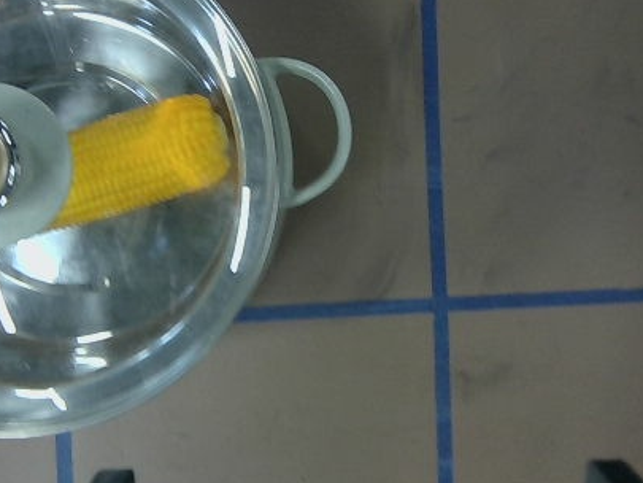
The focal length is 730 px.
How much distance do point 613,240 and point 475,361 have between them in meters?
0.115

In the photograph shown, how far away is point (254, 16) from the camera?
17.66 inches

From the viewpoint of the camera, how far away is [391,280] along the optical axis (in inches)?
18.08

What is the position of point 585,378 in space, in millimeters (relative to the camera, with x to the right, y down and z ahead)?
(164, 85, 466)

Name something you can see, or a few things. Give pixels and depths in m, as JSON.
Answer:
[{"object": "lid", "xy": [107, 336], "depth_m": 0.405}, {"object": "pot handle", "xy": [323, 129], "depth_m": 0.453}]

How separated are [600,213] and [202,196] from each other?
0.814ft

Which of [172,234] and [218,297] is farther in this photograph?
[172,234]

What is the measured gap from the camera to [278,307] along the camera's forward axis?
0.458 metres

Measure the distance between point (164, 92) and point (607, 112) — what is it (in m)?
0.272

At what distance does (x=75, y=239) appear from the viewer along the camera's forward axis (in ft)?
1.356

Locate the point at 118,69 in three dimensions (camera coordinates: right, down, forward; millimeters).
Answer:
(-109, -93, 388)

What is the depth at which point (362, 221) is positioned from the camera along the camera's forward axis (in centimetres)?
45.7

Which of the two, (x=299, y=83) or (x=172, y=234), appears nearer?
(x=172, y=234)

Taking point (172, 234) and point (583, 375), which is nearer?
point (172, 234)

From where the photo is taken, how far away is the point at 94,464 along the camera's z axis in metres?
0.459

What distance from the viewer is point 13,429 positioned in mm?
351

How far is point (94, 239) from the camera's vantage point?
41.2 centimetres

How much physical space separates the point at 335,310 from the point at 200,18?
0.208 metres
